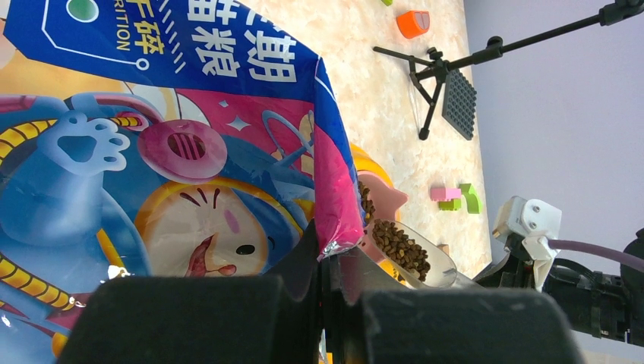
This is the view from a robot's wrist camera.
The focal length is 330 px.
the surface at (572,213) compared to the surface at (42,151), nearer ... surface at (42,151)
the surface at (38,144) camera range (centimeters) ... 12.9
distance from the surface at (572,213) to the surface at (38,144) (centimeters) ... 92.1
camera range to the surface at (481,38) (centimeters) ... 82.4
more distant: the surface at (266,130) or the surface at (171,260) ... surface at (266,130)
the surface at (108,127) depth value (centimeters) ... 15.0
